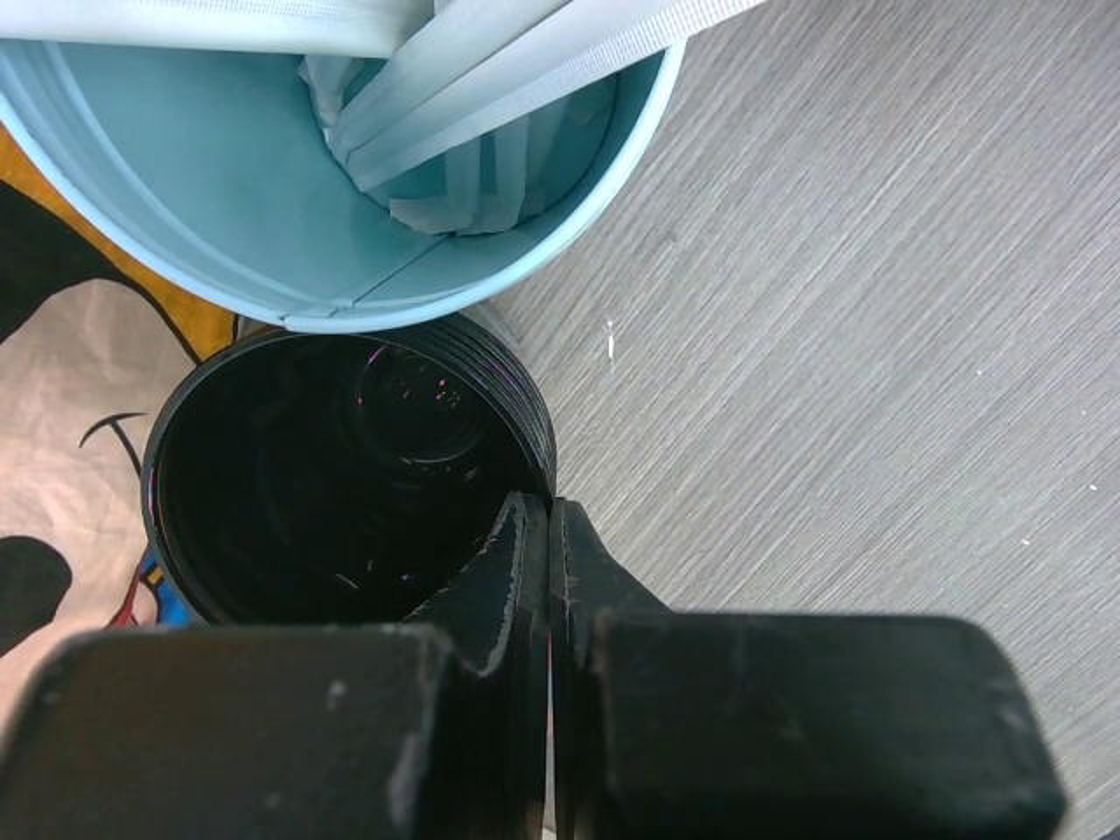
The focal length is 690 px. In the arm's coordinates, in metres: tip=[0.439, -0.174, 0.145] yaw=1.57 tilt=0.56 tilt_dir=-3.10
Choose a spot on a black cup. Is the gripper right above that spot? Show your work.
Black cup: at (328, 473)
Where the gripper would land: (557, 368)
Offset right in the picture: about -0.066 m
Offset up in the picture: about -0.015 m
Picture right, in the arm's axes = (cos(yaw), sin(yaw)) = (cos(1.57), sin(1.57)) = (0.001, 1.000)
Picture up, in the arm's axes = (-sin(yaw), cos(yaw)) = (-1.000, 0.001)
Move = offset right * picture right + offset up * picture up = -0.066 * (0.001, 1.000) + (-0.015) * (-1.000, 0.001) = (0.015, -0.066) m
Target = tip + move = (0.439, -0.174) + (0.015, -0.066) = (0.454, -0.240) m
Length of the move = sqrt(0.015^2 + (-0.066)^2) = 0.068 m
Lined up (within 0.02 m)? 0.068 >= 0.02, so no
